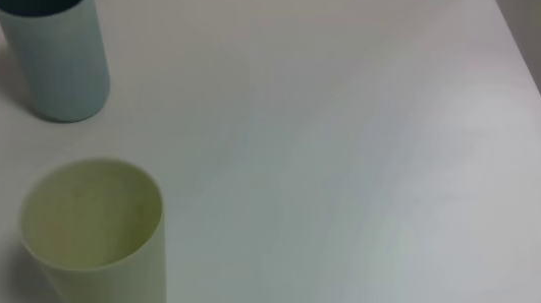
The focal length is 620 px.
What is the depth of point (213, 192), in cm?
48.1
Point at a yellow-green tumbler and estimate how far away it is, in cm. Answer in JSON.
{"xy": [103, 253], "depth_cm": 38.8}
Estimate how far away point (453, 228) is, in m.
0.474
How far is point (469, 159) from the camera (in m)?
0.517
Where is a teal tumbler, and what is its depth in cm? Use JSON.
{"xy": [54, 54], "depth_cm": 44.8}
